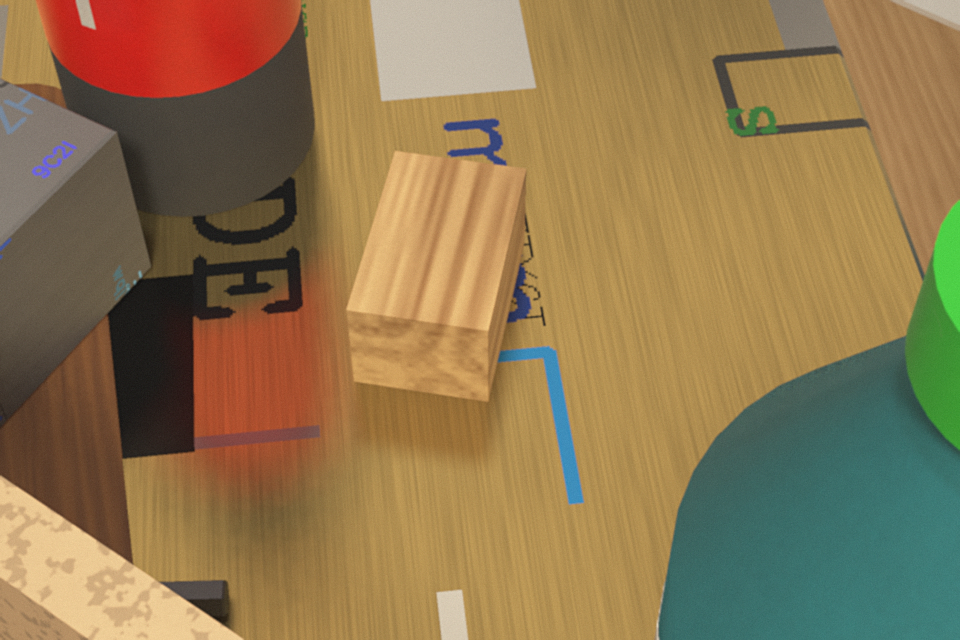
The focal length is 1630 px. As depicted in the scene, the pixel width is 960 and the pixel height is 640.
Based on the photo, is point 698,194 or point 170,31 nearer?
point 170,31

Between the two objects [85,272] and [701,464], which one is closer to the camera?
[701,464]

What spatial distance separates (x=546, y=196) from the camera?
1.314 ft

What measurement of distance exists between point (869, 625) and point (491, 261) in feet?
0.646

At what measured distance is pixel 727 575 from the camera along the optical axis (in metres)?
0.181

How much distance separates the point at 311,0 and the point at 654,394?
158mm

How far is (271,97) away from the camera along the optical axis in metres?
0.381

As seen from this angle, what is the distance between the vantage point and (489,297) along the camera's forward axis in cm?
34.8

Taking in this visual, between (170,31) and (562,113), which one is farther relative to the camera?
(562,113)

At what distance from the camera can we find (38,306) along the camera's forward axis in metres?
0.351

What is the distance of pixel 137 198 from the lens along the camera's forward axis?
394mm

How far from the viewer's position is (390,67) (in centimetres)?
42.9

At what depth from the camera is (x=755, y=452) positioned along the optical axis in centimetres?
18.7

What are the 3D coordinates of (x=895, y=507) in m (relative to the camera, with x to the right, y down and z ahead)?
(0.041, 0.019, 0.162)

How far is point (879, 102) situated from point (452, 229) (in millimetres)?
1296

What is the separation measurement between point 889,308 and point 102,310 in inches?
7.17

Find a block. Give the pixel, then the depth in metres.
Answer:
(438,276), 0.351 metres

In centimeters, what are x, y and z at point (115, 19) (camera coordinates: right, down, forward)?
(-7.8, -6.4, 34.8)
